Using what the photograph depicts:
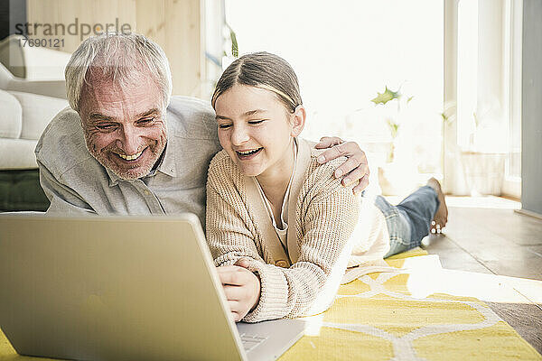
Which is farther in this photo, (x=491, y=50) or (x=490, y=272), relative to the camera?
(x=491, y=50)

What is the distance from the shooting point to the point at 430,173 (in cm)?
456

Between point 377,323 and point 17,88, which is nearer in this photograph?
point 377,323

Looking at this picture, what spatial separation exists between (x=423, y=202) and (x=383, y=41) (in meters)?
2.79

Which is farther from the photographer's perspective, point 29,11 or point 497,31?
point 497,31

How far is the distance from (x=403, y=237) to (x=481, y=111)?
116 inches

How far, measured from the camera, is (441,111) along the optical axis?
448 cm

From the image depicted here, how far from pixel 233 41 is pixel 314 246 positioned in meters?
0.59

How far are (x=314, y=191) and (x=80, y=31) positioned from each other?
9.22 ft

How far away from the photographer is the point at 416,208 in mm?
1976

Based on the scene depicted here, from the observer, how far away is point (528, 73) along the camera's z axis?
2861 millimetres

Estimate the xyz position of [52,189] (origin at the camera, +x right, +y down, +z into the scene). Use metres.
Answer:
(-0.55, 0.02, 1.37)

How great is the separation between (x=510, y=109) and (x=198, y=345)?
3936 mm

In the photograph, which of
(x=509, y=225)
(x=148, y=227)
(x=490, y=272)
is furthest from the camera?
(x=509, y=225)

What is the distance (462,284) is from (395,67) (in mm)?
3402

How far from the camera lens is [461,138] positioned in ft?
14.7

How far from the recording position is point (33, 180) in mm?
2143

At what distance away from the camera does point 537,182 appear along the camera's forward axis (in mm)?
2789

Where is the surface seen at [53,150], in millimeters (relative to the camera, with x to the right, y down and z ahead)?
(-535, -74, 1329)

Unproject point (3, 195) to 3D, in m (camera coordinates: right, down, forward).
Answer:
(-1.05, 0.06, 2.12)

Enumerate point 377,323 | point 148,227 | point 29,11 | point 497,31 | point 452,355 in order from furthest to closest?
point 497,31, point 29,11, point 377,323, point 452,355, point 148,227

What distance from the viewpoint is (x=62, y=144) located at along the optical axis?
133 cm

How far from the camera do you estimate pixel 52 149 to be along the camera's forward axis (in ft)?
4.37
